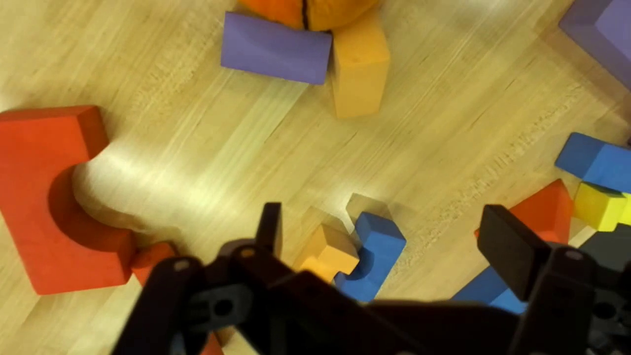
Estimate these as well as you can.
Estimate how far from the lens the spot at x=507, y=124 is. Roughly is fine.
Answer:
34 centimetres
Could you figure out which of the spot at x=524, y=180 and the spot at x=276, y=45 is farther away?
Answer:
the spot at x=524, y=180
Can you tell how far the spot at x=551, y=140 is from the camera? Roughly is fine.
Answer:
35 centimetres
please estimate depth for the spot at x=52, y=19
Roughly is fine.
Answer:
26 centimetres
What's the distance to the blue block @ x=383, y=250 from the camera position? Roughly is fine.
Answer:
34 centimetres
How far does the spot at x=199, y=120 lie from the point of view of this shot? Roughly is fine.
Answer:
30 centimetres
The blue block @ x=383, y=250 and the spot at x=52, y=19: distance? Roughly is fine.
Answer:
32 centimetres
